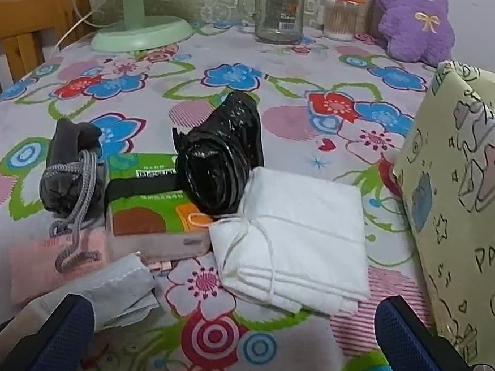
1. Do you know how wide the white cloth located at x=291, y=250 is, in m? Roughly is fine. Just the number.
0.08
